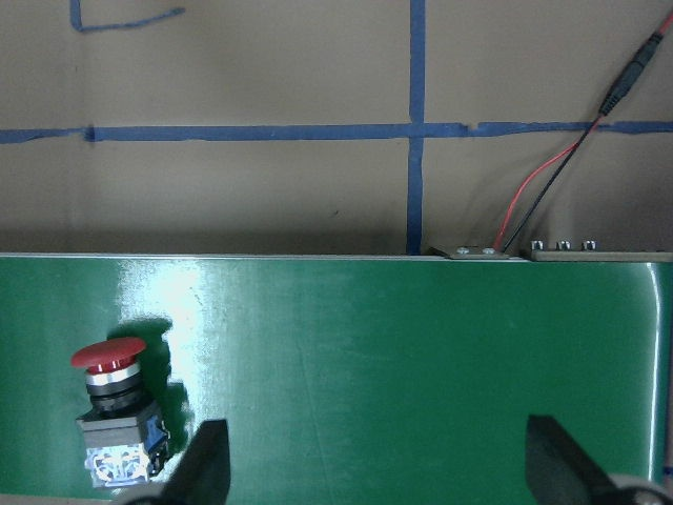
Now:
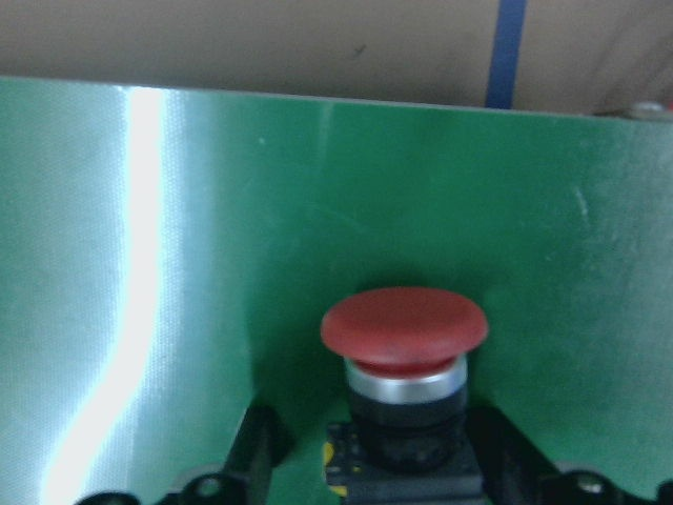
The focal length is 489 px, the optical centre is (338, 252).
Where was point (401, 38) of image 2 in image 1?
[357, 206]
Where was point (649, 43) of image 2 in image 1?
[494, 200]
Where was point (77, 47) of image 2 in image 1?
[183, 219]
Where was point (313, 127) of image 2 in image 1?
[307, 271]
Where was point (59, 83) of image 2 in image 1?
[193, 258]
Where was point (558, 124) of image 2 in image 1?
[416, 265]
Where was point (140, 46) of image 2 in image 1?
[217, 217]
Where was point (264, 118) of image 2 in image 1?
[285, 268]
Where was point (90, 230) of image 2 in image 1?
[206, 322]
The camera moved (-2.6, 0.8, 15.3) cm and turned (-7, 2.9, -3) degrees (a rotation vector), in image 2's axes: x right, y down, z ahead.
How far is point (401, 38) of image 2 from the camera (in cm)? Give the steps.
Match in image 1: (357, 206)
Lens distortion: small
With the camera's turn undone = (357, 206) rotated by (7, -2.9, 3) degrees = (336, 145)
Parallax in y = 145 - 38 = 107 px
Pixels from centre = 145 - 252 = -107 px
Depth = (focal length × move down - pixels from centre × move ahead) / parallax = (489 × 0.8 - (-107) × 15.3) / 107 = (391.2 - (-1637.1)) / 107 = 2028.3 / 107 = 19.0 cm
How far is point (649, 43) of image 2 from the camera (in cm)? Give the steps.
Match in image 1: (494, 200)
Lens distortion: small
With the camera's turn undone = (494, 200) rotated by (7, -2.9, 3) degrees = (474, 147)
Parallax in x = 474 - 649 = -175 px
Pixels from centre = 474 - 338 = 136 px
Depth = (focal length × move right - pixels from centre × move ahead) / parallax = (489 × (-2.6) - 136 × 15.3) / (-175) = (-1271.4 - 2080.8) / (-175) = -3352.2 / (-175) = 19.2 cm
